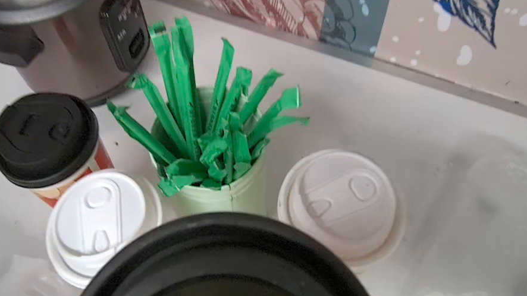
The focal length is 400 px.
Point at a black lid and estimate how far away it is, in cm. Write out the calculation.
Pixel: (48, 127)
Edge pixels: (46, 93), (46, 186)
Span in pixels = 186 - 93 = 93 px
Actual span: about 8.0 cm
Depth = focal length * actual span / span in pixels = 400 * 8.0 / 93 = 34.4 cm
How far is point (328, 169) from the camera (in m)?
0.293
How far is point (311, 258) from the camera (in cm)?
9.7
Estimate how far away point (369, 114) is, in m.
0.534
